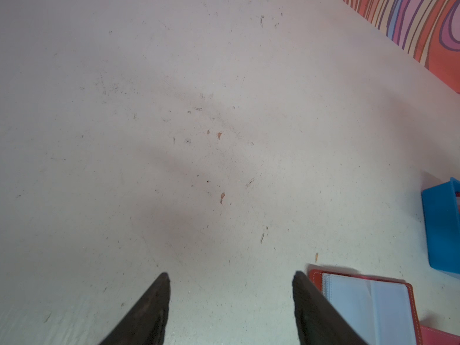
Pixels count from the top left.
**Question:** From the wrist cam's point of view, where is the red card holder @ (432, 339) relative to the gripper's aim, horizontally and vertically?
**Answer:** 22.9 cm right / 17.1 cm down

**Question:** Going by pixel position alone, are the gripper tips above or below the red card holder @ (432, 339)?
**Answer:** above

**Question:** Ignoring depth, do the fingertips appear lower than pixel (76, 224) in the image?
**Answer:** yes

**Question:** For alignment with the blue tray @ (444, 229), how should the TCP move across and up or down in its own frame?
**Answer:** 28.8 cm right / 9.6 cm down

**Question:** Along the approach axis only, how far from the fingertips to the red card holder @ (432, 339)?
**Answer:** 5.6 cm

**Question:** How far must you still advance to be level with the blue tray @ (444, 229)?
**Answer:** 13.9 cm

